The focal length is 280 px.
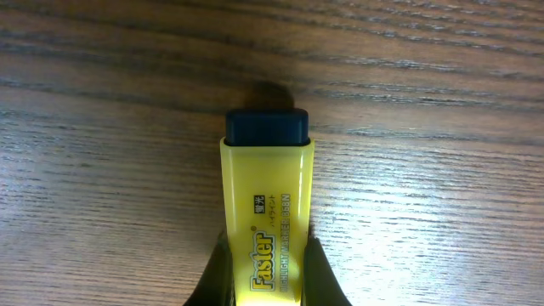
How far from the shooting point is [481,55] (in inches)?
3.07

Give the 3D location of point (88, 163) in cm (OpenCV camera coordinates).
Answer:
(-5.9, 0.4, 8.9)

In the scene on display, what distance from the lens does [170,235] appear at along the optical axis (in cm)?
9.8

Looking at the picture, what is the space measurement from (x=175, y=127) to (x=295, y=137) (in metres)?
0.04

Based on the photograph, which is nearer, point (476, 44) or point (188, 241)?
point (476, 44)

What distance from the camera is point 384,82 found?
8.0cm

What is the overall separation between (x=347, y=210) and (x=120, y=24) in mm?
89

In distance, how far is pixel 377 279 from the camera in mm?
104

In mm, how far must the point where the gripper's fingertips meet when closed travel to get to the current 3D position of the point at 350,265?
32

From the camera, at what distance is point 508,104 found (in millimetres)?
82

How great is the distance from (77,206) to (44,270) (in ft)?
0.11

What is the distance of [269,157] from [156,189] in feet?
0.14

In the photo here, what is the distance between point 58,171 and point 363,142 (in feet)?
0.33

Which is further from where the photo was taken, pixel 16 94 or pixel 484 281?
pixel 484 281

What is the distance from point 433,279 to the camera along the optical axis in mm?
104

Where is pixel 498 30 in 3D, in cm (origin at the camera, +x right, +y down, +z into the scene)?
(6.3, -3.4, 7.6)

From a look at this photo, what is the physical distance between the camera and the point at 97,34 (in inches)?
2.99

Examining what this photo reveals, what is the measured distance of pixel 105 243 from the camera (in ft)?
0.33

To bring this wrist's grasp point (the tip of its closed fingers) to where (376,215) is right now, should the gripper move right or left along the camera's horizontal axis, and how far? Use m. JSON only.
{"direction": "right", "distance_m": 0.037}

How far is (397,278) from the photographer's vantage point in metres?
0.10

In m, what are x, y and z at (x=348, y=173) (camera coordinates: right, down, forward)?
(0.026, 0.007, 0.090)

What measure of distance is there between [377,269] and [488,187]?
0.155 feet

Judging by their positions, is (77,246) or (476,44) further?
(77,246)

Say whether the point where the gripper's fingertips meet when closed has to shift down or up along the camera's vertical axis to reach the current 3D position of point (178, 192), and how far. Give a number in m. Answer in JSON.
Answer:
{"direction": "up", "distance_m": 0.021}

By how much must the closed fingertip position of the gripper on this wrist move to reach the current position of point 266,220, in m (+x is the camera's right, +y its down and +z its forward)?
(-0.001, -0.016, -0.019)
